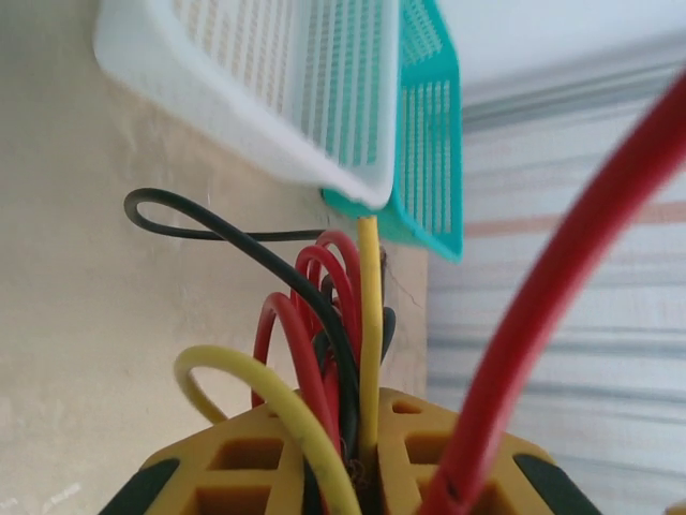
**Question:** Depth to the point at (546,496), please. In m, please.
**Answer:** 0.053 m

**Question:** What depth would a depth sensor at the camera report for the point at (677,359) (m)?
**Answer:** 0.645 m

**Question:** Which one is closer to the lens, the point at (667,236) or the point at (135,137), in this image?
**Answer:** the point at (135,137)

